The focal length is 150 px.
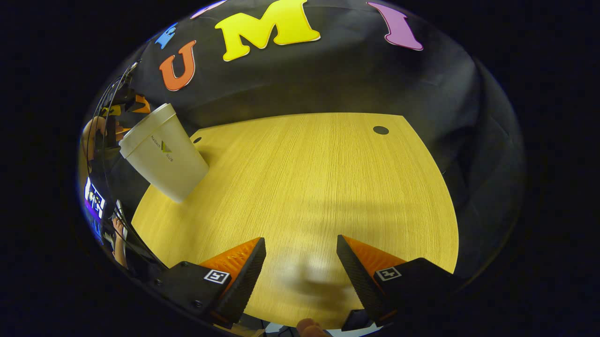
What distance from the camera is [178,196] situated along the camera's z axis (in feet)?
1.207

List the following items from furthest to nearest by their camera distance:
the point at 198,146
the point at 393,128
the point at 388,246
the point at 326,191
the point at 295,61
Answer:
the point at 198,146, the point at 393,128, the point at 295,61, the point at 326,191, the point at 388,246

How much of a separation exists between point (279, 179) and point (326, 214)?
0.151m

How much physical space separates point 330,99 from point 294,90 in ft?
0.471

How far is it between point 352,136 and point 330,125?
100 mm

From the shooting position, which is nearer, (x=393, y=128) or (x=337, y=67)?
(x=337, y=67)

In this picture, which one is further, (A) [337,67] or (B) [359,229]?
(A) [337,67]

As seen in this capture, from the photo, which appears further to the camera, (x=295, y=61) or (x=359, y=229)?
(x=295, y=61)

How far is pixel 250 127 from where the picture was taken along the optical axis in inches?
23.44

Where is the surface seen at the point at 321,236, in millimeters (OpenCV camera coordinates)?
(41, 136, 259)

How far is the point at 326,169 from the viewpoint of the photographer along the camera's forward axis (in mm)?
363

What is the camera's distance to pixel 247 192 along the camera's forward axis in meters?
0.354

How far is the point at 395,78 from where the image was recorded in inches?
14.04

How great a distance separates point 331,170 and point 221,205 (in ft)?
0.981

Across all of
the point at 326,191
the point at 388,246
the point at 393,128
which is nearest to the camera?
the point at 388,246

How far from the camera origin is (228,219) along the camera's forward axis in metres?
0.311

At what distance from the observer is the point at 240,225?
0.296 m

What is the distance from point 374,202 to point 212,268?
30.5cm

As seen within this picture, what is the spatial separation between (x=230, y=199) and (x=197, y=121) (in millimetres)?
631

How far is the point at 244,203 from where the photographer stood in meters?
0.334

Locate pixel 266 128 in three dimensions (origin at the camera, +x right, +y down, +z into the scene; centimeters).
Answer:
(-13.2, -19.4, 55.6)

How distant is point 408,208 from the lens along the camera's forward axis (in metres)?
0.255

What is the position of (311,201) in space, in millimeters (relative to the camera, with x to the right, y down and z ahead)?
(25, 69, 311)
